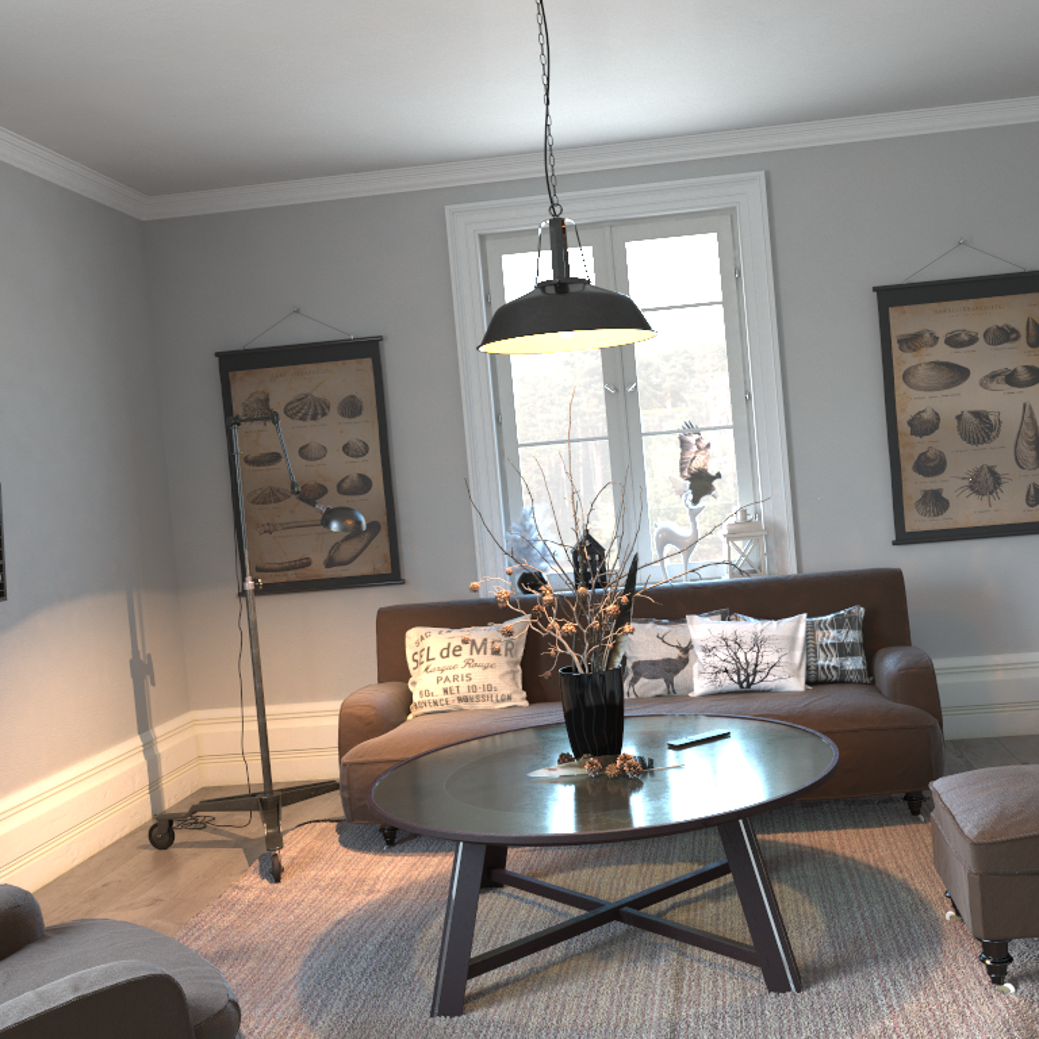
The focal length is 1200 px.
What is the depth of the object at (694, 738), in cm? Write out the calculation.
Edge pixels: (667, 747), (730, 732)
Real span: about 19.2 cm
Span in the image = sqrt((730 - 667)^2 + (747 - 732)^2) = 65 px
Depth = focal length * real span / span in the image = 1200 * 19.2 / 65 = 354.5 cm
